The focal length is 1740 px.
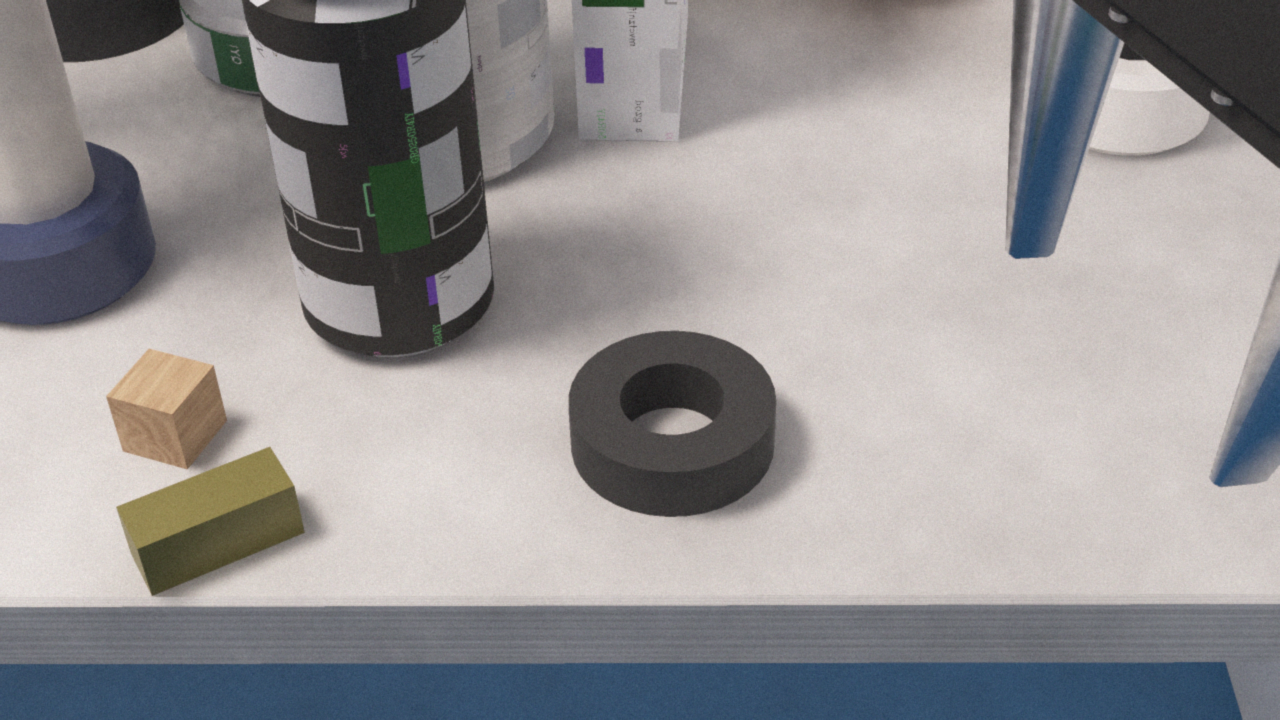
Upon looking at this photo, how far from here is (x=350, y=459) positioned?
0.541 m

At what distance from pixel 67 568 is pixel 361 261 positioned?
4.99 inches

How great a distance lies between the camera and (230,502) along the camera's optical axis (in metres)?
0.500

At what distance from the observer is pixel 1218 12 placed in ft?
0.924

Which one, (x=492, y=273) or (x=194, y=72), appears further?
(x=194, y=72)

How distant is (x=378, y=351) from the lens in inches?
22.34

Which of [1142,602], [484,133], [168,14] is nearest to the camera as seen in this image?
[1142,602]

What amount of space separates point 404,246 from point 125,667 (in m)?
1.098

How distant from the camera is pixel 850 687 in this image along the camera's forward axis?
1492mm

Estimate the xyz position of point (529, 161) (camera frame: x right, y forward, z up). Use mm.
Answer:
(-42, 660, 75)

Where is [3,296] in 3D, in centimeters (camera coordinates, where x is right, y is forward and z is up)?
(-21.3, 58.1, 2.1)

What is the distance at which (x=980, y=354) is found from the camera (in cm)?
57.2

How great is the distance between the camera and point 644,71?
647mm

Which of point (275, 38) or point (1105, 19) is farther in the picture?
point (275, 38)

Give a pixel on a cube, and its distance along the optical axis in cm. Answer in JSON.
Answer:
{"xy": [167, 408], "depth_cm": 52.5}

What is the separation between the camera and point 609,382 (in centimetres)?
53.7

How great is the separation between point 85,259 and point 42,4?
3.33 inches
